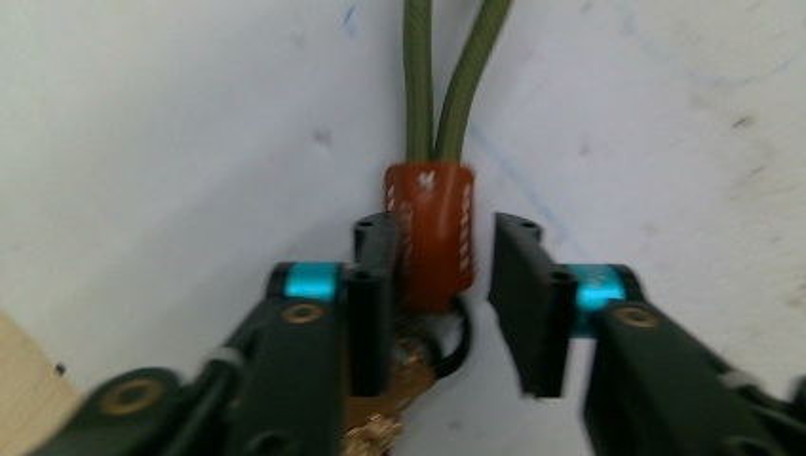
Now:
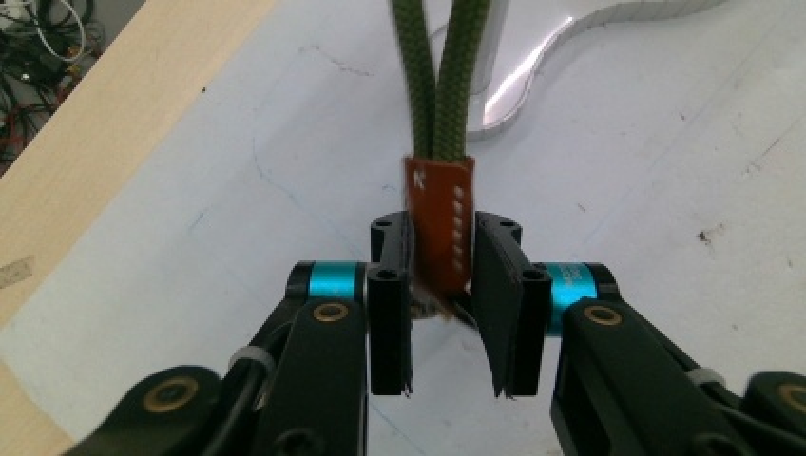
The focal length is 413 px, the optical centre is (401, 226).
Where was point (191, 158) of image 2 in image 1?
out of view
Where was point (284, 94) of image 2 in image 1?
out of view
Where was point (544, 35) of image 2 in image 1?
out of view
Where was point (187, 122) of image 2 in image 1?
out of view
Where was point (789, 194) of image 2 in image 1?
out of view
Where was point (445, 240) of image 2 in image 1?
moved
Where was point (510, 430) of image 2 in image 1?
[749, 246]
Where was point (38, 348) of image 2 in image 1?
out of view
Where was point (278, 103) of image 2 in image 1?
out of view
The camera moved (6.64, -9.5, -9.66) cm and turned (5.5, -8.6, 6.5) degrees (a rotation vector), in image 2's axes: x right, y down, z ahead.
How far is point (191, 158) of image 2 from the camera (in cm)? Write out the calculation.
Match in image 1: out of view, so can't triangulate
Depth by eye ≈ 22.5 cm
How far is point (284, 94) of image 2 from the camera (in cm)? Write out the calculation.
Match in image 1: out of view, so can't triangulate
Depth by eye ≈ 22.1 cm
